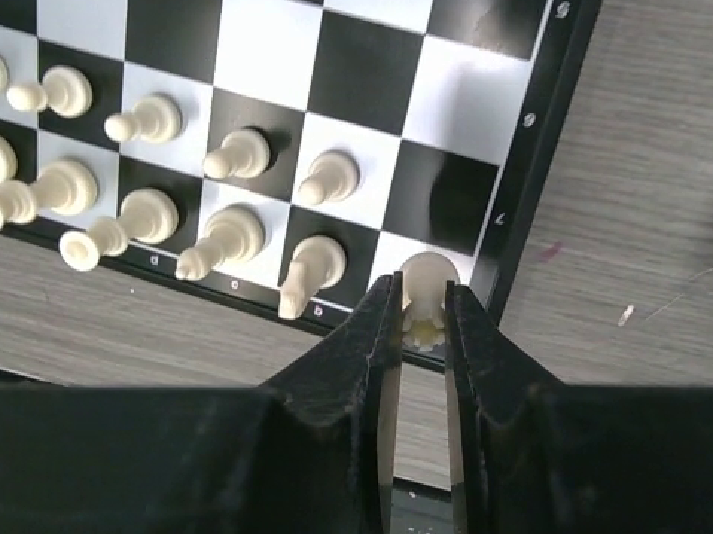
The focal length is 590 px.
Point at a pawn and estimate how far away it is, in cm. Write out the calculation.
Location: (149, 219)
Endpoints: (64, 258), (173, 203)
Size in pixels = √((173 - 64)² + (258 - 203)²) = 122 px
Physical size ≈ 3.9 cm
Depth = focal length × physical size / size in pixels = 590 × 3.9 / 122 = 18.9 cm
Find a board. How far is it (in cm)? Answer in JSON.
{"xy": [390, 18], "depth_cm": 17.0}
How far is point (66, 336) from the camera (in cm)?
25.1
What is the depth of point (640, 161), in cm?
18.6
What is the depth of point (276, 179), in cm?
19.2
